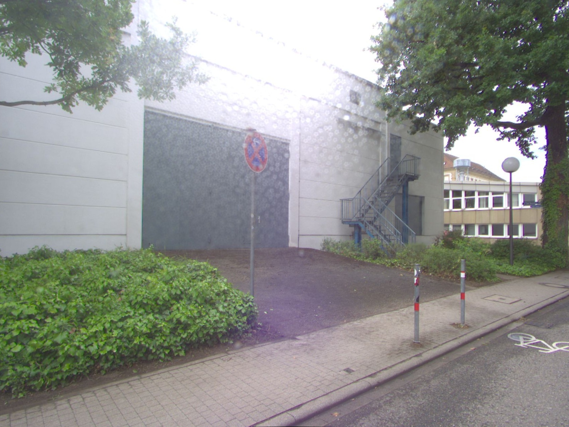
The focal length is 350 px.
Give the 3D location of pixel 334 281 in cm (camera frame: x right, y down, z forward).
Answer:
(121, 158, 835)

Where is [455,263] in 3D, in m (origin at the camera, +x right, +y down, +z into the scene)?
(4.94, 1.41, 10.01)

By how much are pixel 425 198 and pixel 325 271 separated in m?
13.8

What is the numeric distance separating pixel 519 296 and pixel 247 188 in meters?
8.92

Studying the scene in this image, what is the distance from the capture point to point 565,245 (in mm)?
13087

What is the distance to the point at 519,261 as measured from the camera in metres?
13.1

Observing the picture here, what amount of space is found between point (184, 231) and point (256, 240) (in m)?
2.87

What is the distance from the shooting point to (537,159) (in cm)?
1777

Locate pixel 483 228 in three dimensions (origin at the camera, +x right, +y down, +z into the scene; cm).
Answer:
(1896, 135, 3296)

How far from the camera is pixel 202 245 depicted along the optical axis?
11906mm

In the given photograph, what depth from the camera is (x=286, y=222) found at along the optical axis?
46.6 feet

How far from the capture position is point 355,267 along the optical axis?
10418mm

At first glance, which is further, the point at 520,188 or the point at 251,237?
the point at 520,188

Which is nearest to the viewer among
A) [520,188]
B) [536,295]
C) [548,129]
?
[536,295]

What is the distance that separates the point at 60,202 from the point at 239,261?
493 centimetres

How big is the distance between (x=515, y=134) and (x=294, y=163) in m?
12.4

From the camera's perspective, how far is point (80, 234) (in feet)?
31.4

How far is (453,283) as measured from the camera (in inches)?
365

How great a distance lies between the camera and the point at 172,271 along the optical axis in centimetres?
572

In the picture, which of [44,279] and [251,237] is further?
[251,237]

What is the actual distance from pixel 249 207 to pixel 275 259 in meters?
2.98

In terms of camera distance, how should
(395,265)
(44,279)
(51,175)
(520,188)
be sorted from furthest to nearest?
(520,188)
(395,265)
(51,175)
(44,279)

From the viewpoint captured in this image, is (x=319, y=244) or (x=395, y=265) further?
(x=319, y=244)
